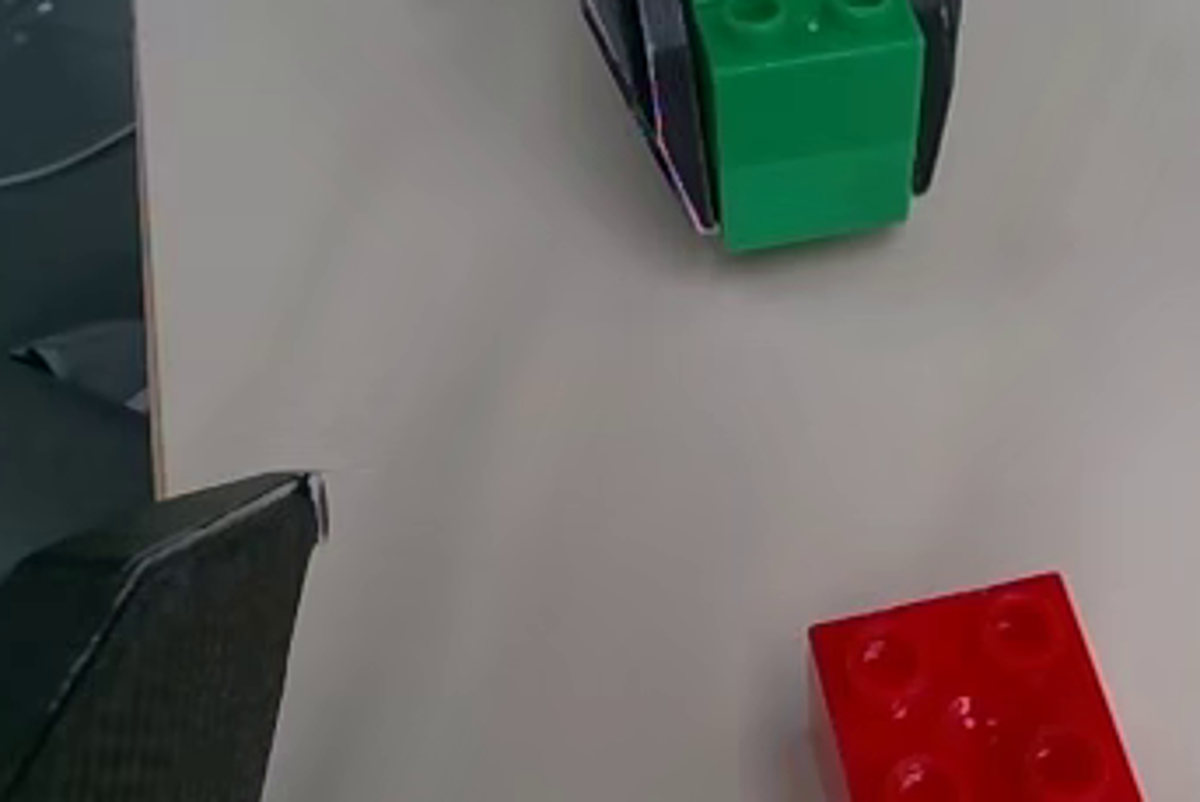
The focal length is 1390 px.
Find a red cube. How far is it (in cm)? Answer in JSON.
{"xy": [981, 761], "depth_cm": 14.7}
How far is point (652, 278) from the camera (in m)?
0.23
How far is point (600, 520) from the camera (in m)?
0.20
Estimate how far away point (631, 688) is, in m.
0.19
